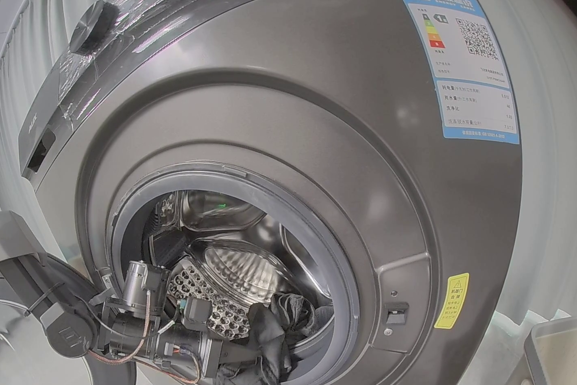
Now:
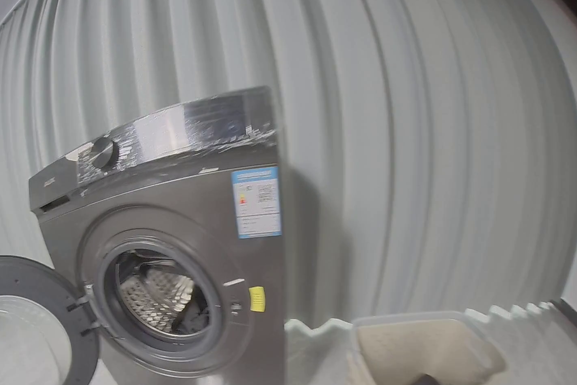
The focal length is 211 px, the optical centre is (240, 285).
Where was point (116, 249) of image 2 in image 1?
[133, 200]
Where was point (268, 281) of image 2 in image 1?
[485, 262]
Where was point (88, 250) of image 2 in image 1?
[93, 216]
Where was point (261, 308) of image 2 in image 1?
[451, 322]
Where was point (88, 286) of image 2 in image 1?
[106, 276]
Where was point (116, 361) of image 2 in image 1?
[162, 379]
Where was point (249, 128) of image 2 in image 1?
out of view
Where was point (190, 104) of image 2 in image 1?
out of view
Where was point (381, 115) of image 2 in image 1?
out of view
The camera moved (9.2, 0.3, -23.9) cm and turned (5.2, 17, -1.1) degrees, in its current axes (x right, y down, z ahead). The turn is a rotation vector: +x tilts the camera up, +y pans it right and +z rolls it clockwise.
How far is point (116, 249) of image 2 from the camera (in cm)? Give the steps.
In image 1: (133, 200)
Lens distortion: too large to triangulate
Estimated depth ~ 40.1 cm
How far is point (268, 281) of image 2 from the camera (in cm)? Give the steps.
In image 1: (485, 262)
Lens distortion: too large to triangulate
Estimated depth ~ 38.6 cm
